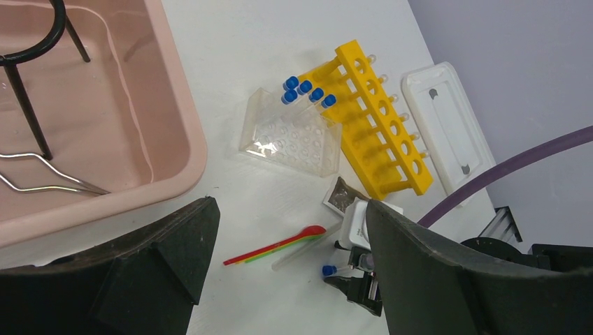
| fingertip closer (the pink tub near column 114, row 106 or the yellow holed rack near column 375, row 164) | the pink tub |
